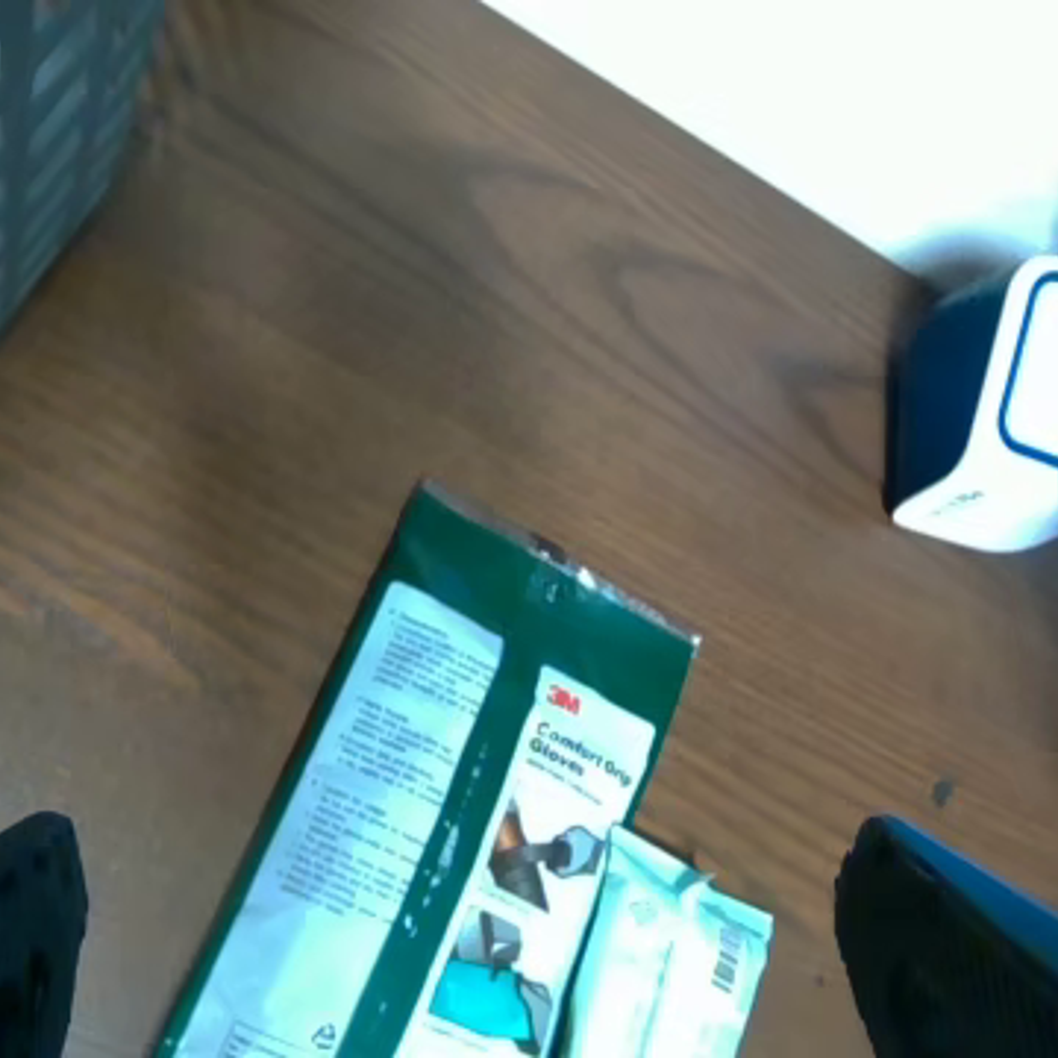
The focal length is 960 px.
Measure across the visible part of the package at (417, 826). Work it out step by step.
Physical size: about 13.0 cm
Endpoints: (288, 767), (593, 907)
Apparent size = sqrt((593 - 288)^2 + (907 - 767)^2) = 336 px
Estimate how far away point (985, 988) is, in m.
0.069
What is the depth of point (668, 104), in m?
0.487
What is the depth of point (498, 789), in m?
0.364
